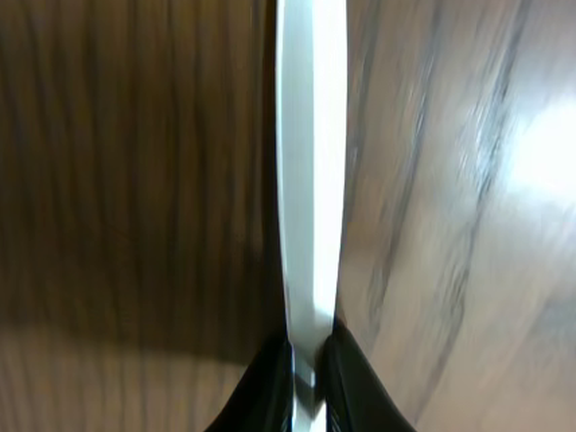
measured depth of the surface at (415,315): 9.2 cm
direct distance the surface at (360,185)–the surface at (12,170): 6.1 cm
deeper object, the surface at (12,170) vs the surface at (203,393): the surface at (203,393)
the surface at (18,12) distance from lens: 6.5 cm
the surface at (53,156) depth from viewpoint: 7.6 cm
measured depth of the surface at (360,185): 7.8 cm
